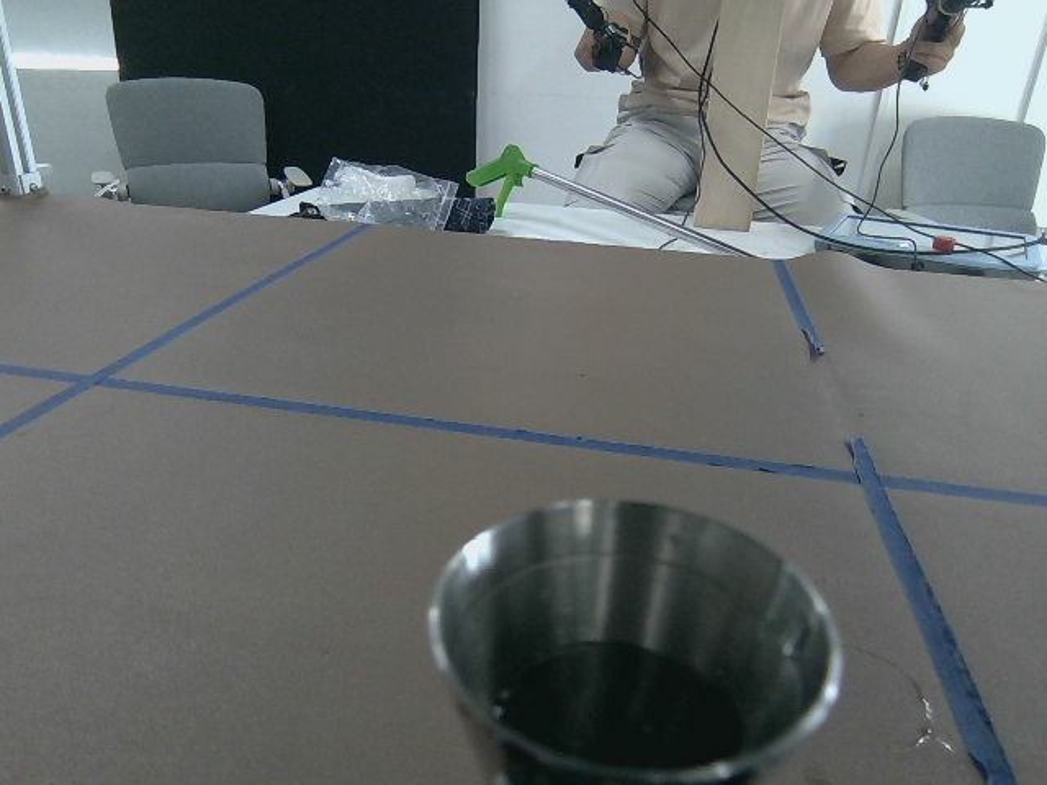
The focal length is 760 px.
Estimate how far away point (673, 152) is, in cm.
160.5
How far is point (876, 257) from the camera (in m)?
1.10
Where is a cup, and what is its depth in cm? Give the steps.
Position in the image: (619, 641)
Endpoints: (431, 641), (838, 641)
Apparent span = 838 − 431 = 407 px
Actual span ≈ 9.6 cm
Distance from the camera = focal length × actual span ÷ apparent span = 760 × 9.6 ÷ 407 = 17.9 cm
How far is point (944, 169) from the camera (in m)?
2.23
